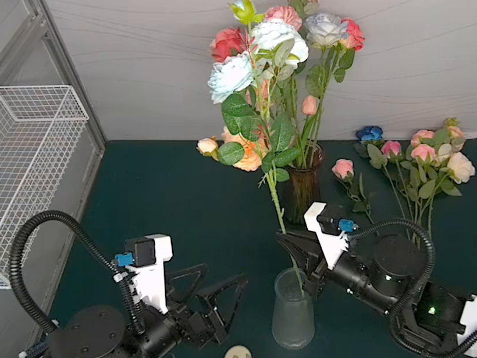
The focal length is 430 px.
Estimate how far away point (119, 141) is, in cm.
125.6
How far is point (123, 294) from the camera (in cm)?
48.0
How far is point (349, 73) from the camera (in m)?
0.961
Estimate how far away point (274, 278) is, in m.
0.747
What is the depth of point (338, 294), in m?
0.600
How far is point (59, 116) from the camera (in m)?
0.725
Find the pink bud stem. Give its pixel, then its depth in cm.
(308, 103), 90.2 cm
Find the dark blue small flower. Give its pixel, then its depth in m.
(369, 133), 1.202 m
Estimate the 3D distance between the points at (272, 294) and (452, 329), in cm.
31.1
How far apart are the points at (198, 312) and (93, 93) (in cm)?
86.2
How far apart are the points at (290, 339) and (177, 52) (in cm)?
72.4
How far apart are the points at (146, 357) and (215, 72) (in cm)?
34.7
